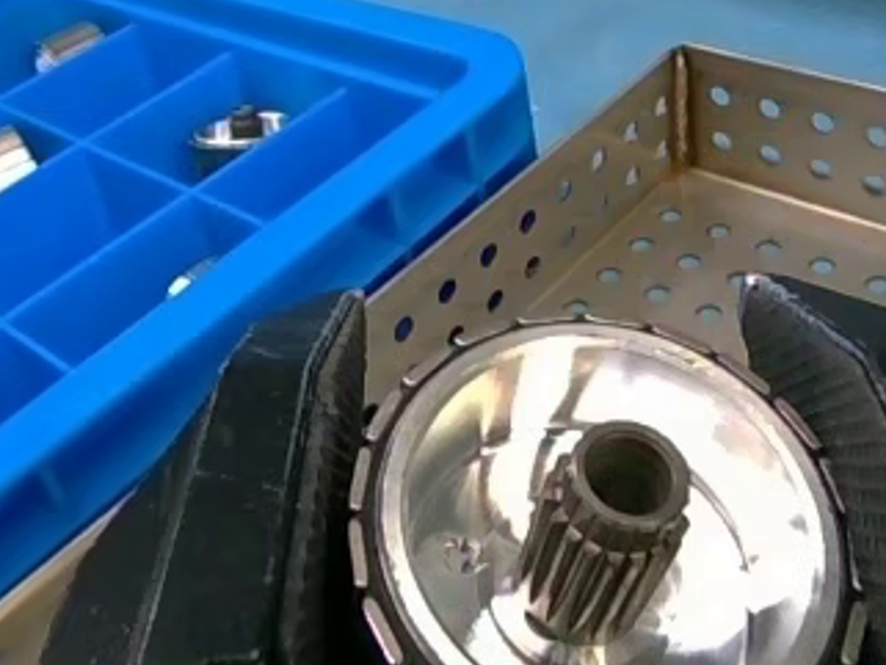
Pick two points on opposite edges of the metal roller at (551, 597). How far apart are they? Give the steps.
True size ≈ 3.4 cm
Opposite edges: (363, 610), (851, 577)
Apparent size = √((851 − 363)² + (610 − 577)²) = 489 px
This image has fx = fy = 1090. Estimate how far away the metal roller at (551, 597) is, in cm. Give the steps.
Distance from the camera = focal length × true size / apparent size = 1090 × 3.4 / 489 = 7.6 cm
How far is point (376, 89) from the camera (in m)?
0.297
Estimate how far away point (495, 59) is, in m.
0.268
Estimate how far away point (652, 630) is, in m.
0.075
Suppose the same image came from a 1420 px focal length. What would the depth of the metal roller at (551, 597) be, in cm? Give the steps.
Distance from the camera = focal length × true size / apparent size = 1420 × 3.4 / 489 = 9.9 cm
